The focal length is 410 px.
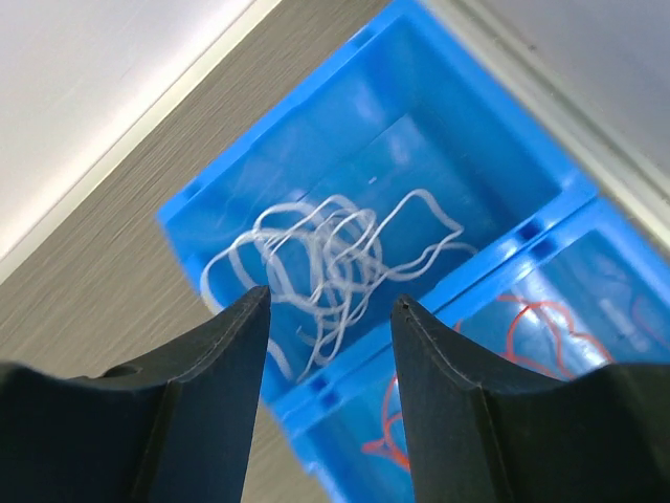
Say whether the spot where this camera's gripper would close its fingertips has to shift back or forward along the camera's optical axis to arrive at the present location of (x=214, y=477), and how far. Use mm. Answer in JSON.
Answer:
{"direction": "back", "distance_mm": 65}

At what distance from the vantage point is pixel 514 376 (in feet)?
0.24

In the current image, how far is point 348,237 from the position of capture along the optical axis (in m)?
0.34

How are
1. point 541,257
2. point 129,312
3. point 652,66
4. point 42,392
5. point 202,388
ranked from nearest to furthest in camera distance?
point 42,392 → point 202,388 → point 541,257 → point 652,66 → point 129,312

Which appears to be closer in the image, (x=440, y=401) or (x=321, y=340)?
(x=440, y=401)

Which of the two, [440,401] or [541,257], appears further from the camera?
[541,257]

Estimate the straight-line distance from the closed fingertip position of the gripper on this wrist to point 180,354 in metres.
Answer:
0.07

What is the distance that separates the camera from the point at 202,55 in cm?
41.0

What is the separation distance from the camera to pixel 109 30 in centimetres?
34.2

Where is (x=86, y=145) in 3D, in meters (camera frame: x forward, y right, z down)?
(0.416, -0.257, -0.108)

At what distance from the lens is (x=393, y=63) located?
25.2 cm

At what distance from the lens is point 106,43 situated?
1.145 feet

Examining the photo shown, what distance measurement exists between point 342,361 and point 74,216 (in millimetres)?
356

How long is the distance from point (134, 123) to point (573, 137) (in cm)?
41.5

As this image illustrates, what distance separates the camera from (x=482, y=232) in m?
0.31

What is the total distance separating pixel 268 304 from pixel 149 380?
0.08 metres

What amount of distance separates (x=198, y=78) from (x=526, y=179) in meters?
0.33

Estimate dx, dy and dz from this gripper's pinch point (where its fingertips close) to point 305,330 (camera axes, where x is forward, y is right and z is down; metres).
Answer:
(0.196, -0.024, 0.049)

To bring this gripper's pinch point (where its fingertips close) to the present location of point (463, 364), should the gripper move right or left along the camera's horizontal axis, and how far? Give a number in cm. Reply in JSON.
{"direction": "right", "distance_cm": 2.8}

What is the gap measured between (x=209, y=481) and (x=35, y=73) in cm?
38.5

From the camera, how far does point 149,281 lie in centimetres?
39.3

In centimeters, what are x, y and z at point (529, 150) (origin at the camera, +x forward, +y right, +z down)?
(20.6, 9.7, -5.1)

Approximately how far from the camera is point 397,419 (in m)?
0.32

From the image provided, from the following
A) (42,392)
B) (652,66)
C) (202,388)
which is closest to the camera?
(42,392)

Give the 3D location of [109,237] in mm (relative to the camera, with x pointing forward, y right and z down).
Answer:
(410, -229, -14)

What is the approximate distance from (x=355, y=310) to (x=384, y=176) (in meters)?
0.11

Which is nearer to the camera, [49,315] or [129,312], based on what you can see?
[129,312]
